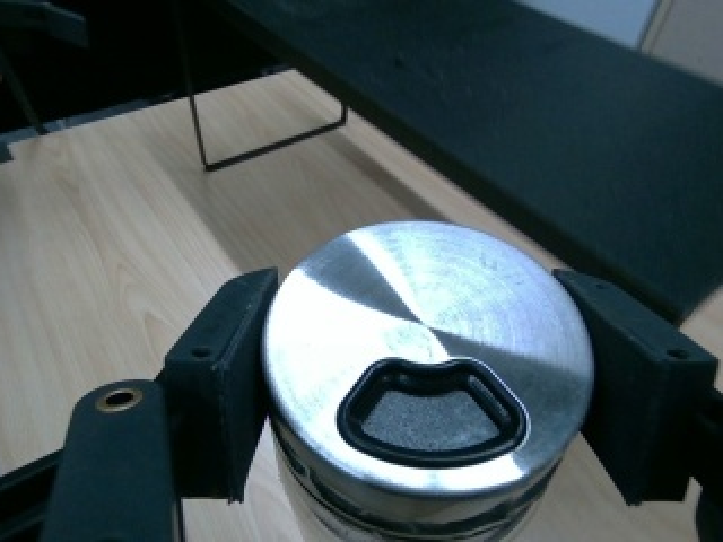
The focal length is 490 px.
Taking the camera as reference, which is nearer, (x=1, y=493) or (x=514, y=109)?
(x=1, y=493)

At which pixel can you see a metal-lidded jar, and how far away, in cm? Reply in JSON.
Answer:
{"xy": [428, 339], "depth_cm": 8.3}

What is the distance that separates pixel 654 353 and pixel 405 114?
20.7 centimetres

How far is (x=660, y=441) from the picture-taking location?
0.242 ft

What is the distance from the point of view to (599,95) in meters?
0.280

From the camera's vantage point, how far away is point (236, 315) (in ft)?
0.280

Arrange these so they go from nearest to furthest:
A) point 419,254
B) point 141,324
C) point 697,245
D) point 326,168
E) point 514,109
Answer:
point 419,254, point 697,245, point 514,109, point 141,324, point 326,168

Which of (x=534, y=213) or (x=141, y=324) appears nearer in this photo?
(x=534, y=213)

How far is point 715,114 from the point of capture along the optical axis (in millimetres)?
272

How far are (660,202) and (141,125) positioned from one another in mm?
584

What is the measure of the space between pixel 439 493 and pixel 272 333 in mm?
38

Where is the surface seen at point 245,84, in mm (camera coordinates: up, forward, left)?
(264, 697, 165)

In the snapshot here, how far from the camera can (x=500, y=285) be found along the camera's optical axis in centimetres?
9.1

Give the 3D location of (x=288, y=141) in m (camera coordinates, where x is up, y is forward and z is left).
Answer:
(0.157, 0.596, 0.089)

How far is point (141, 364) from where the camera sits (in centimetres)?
36.8

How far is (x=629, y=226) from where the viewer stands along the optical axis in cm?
19.7

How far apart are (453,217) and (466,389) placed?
1.459 feet

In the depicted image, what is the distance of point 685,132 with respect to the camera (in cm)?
25.6
